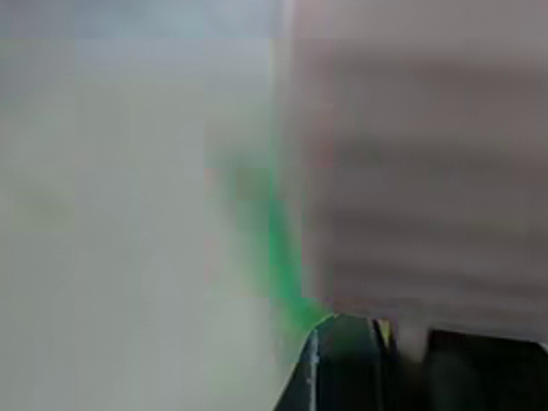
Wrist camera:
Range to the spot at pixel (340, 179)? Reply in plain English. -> Looks like 2.4 in.
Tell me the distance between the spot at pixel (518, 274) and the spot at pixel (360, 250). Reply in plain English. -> Somewhere around 0.5 in.
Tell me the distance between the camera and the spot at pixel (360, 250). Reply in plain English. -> 2.5 in or so.
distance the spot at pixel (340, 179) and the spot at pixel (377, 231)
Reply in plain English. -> Best guess: 0.2 in.
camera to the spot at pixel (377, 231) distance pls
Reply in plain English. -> About 2.4 in.
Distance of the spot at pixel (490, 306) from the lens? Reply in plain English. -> Roughly 2.5 in from the viewpoint.
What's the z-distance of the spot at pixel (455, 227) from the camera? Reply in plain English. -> Estimated at 2.4 in.
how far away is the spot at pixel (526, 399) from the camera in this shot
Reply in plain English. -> Approximately 2.6 in.
